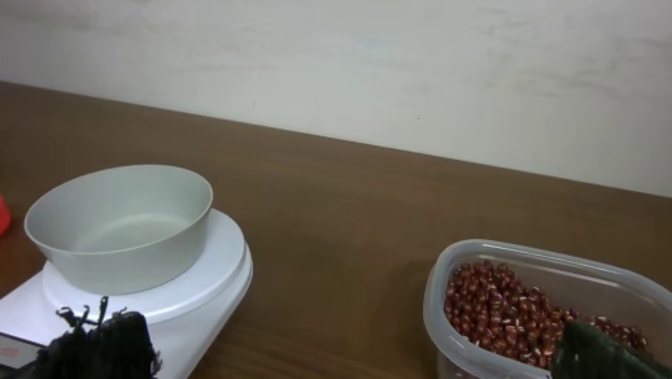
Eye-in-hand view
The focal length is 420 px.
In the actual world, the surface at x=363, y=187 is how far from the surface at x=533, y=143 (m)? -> They're about 0.247 metres apart.
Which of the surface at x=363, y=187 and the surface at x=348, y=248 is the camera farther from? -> Probably the surface at x=363, y=187.
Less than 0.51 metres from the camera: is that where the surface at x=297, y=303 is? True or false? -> True.
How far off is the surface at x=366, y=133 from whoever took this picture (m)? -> I'd estimate 0.637 metres.
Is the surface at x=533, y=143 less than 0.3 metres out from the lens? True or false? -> False.
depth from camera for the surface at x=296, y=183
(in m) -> I'd say 0.527 metres.
